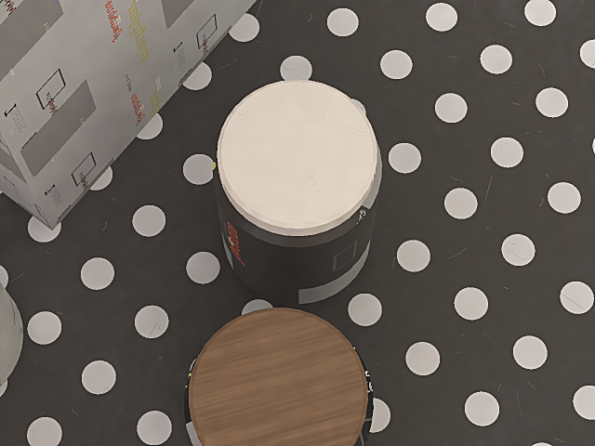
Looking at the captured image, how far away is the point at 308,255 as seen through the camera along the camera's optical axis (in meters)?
0.652

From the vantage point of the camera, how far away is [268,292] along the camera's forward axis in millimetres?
721

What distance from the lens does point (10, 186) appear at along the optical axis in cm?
72.2

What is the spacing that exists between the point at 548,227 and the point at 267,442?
23.9 cm

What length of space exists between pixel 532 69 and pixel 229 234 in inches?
8.60

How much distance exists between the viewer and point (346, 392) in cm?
59.9

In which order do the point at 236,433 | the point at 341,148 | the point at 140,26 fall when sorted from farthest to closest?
the point at 140,26, the point at 341,148, the point at 236,433

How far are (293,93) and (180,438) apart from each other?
0.197 metres

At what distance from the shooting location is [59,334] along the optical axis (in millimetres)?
733

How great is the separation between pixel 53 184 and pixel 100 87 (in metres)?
0.061

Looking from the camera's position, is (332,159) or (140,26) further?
(140,26)

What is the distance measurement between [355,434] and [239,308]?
0.529 ft

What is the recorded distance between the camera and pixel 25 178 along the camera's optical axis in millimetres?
675

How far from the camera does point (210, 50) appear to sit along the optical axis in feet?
2.570

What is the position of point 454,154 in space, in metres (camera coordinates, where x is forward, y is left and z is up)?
(0.766, -0.087, 0.038)

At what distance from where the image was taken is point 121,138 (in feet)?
2.465

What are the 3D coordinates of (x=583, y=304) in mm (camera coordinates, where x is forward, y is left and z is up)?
(738, -154, -44)

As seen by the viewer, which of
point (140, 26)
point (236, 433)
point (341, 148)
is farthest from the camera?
point (140, 26)

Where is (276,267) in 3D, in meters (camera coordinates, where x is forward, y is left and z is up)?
(0.673, 0.010, -0.022)

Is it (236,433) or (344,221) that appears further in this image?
(344,221)

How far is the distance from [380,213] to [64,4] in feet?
0.775

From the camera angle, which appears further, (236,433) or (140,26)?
(140,26)

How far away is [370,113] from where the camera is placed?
0.774 metres
